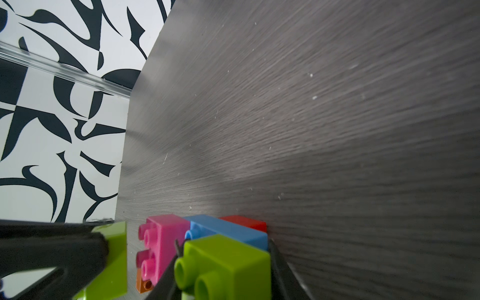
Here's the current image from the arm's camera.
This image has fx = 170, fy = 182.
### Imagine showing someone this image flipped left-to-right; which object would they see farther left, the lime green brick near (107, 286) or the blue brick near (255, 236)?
The blue brick

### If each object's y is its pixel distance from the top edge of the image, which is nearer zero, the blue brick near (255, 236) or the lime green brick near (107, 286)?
The blue brick

